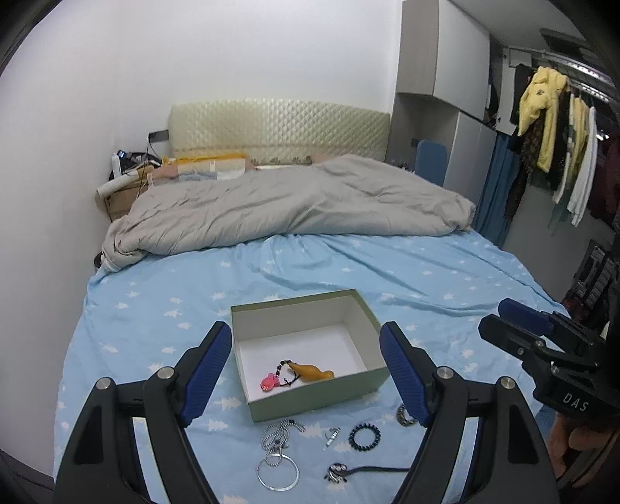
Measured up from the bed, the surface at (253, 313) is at 85 millimetres.
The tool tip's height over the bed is 311 millimetres.
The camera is 416 millimetres above the bed.
